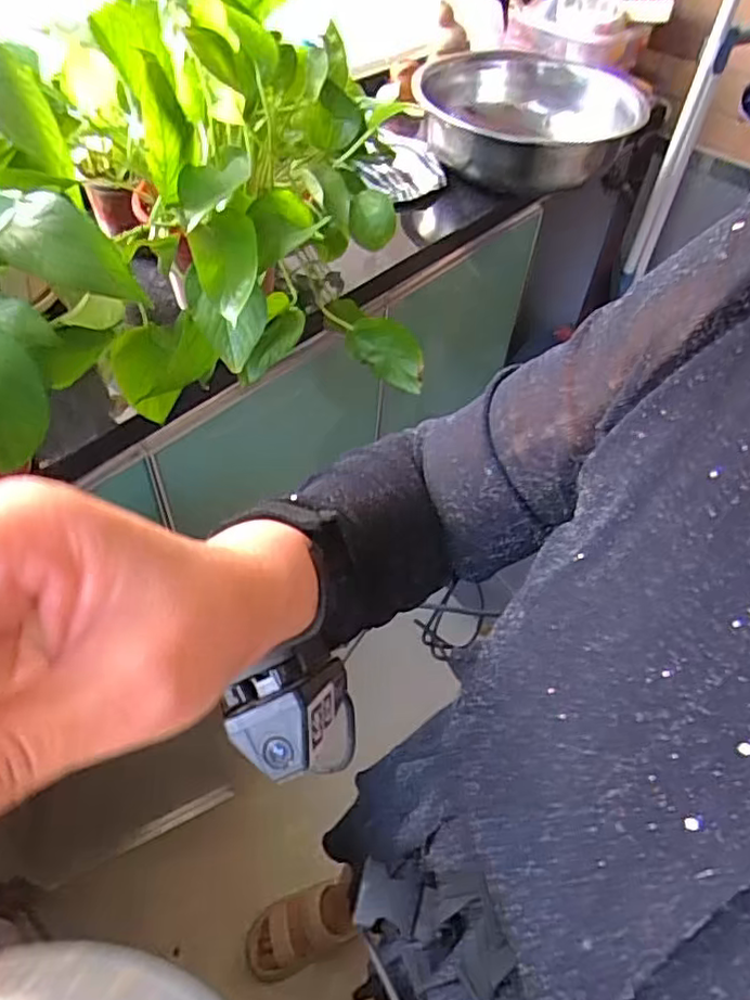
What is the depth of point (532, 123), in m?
1.063
